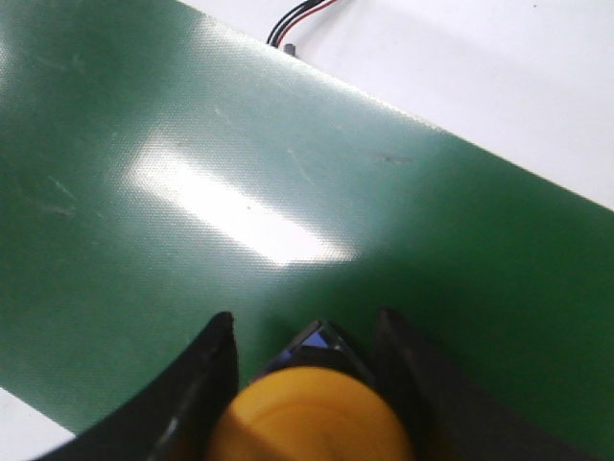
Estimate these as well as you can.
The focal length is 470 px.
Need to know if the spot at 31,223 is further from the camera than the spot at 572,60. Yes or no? no
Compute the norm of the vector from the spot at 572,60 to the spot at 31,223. Straight line: 25.2 cm.
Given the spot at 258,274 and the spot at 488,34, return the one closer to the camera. The spot at 258,274, by the look of it.
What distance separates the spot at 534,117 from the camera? The depth is 23.4 cm.
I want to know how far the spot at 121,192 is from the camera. Depth: 16.7 cm.
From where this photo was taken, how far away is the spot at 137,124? I'd estimate 17.0 cm.
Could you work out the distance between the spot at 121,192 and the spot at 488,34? I get 19.4 cm.
